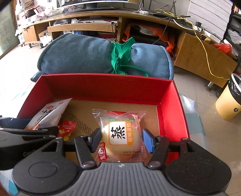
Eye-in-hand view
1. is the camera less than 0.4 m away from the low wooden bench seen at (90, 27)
No
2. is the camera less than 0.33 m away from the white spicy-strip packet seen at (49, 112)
Yes
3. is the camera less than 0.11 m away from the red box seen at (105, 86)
No
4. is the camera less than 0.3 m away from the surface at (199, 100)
No
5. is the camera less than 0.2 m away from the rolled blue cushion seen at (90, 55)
No
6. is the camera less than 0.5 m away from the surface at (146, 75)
Yes
